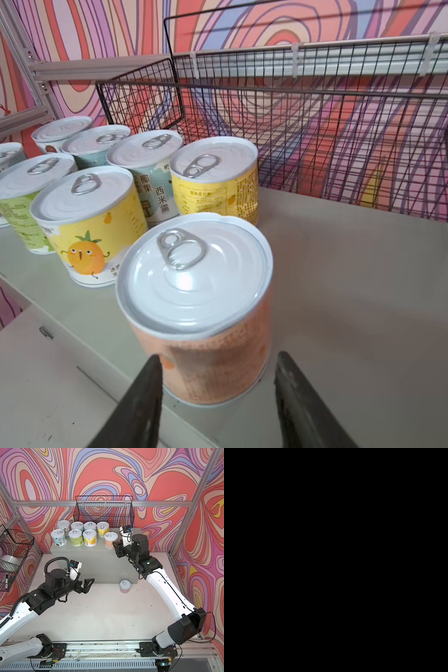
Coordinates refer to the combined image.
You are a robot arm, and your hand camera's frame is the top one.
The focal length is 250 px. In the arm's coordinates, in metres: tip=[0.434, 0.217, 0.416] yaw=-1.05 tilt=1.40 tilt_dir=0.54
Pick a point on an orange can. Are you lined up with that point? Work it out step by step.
Orange can: pixel (196, 303)
Going straight down, the gripper lands at: (222, 421)
Error right in the picture ≈ -0.004 m
Error up in the picture ≈ 0.021 m
Picture right, in the arm's axes = (cos(yaw), sin(yaw)) = (cos(-1.05), sin(-1.05)) = (0.498, -0.867)
Picture up, in the arm's axes = (-sin(yaw), cos(yaw)) = (0.867, 0.498)
Move = error right · picture right + error up · picture up = -0.004 · (0.498, -0.867) + 0.021 · (0.867, 0.498) = (0.016, 0.014) m
Target = tip + move = (0.434, 0.217) + (0.016, 0.014) = (0.450, 0.231) m
Length of the move = √(0.016² + 0.014²) = 0.021 m
Lined up (within 0.02 m)? 0.021 ≥ 0.02, so no
